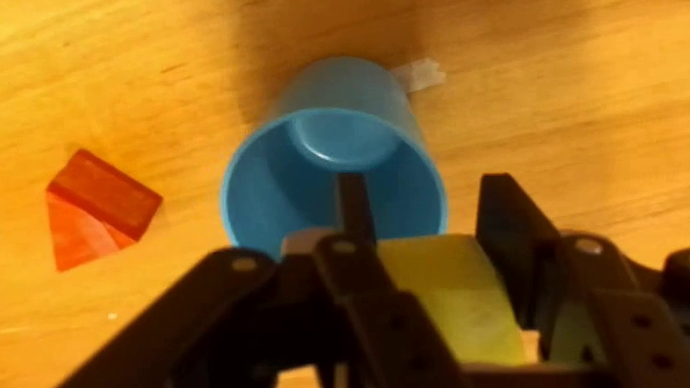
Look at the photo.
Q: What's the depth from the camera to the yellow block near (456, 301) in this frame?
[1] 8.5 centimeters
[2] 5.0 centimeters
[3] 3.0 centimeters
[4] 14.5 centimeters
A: 4
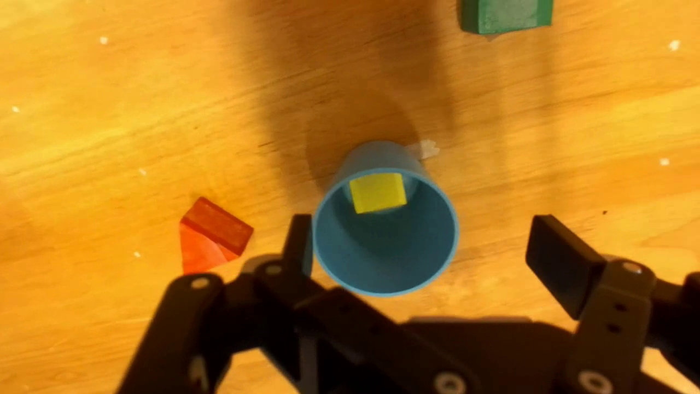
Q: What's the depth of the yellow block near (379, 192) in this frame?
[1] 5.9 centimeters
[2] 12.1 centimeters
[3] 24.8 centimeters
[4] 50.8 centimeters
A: 3
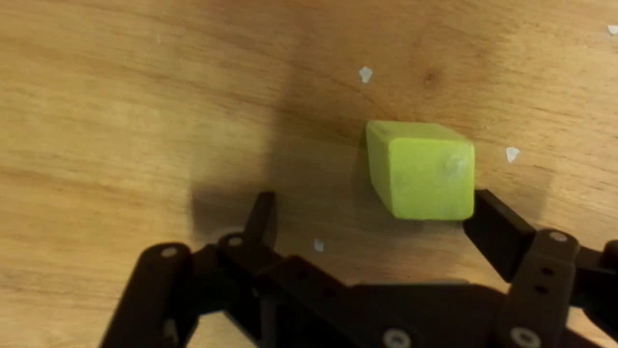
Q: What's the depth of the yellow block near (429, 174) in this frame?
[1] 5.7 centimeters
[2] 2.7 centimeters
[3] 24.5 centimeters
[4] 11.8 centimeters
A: 4
